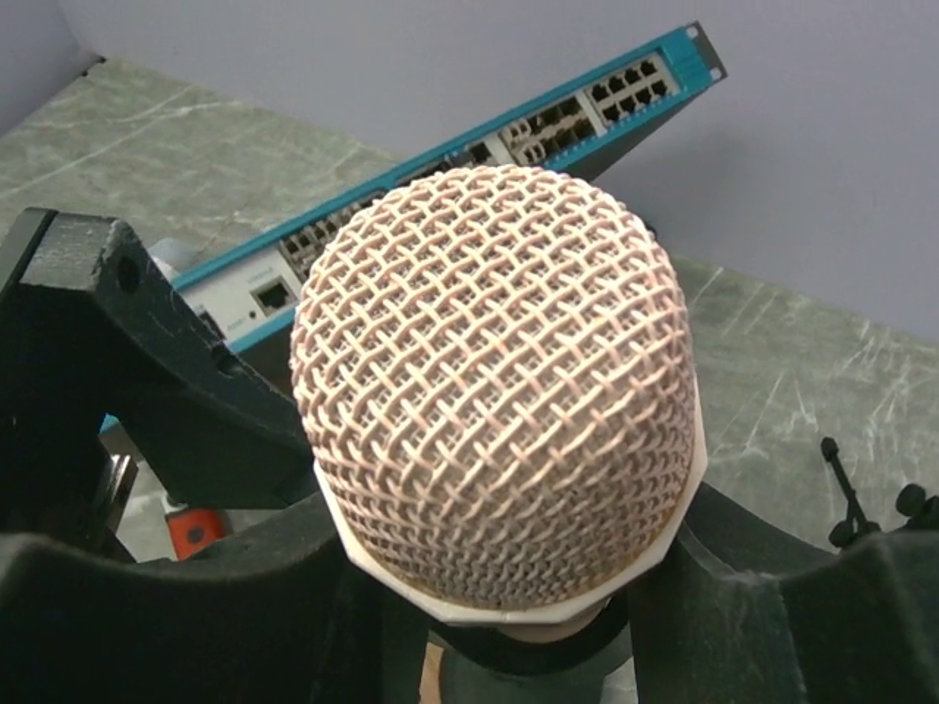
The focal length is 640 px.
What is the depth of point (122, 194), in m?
0.662
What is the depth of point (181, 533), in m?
0.482
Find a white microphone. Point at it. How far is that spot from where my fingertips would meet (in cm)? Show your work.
Where the fingertips would meet: at (531, 429), depth ≈ 14.9 cm
White microphone: at (495, 367), depth ≈ 6.9 cm
Ahead = object depth - fingertip depth = 6.9 - 14.9 = -8.0 cm
Right of the fingertips ≈ -0.1 cm
Down from the fingertips ≈ -1.7 cm
Straight-line distance = √(ahead² + right² + down²) = √((-8.0)² + (-0.1)² + (-1.7)²) = 8.2 cm
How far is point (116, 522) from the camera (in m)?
0.167
